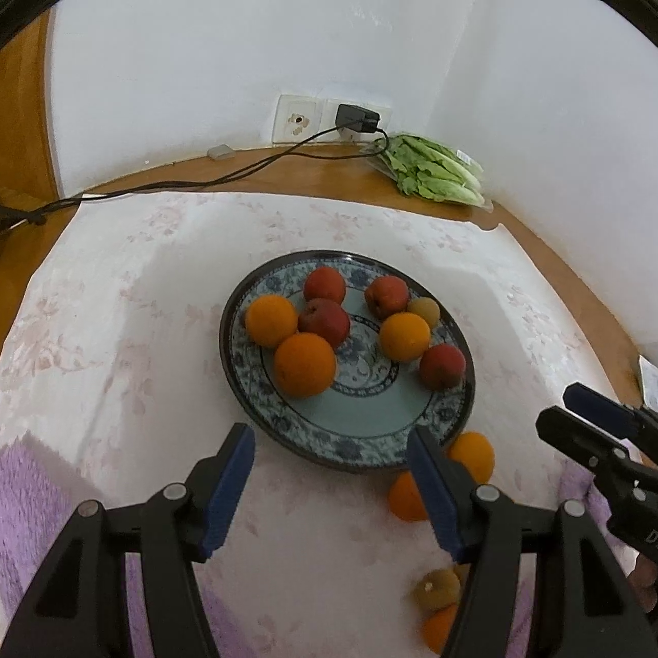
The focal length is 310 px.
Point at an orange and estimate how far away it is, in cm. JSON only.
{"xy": [303, 358], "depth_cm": 16.3}
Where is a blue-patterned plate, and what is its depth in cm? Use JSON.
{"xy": [357, 425], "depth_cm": 18.1}
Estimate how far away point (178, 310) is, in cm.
20.1
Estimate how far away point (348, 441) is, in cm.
17.2
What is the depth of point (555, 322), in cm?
31.7
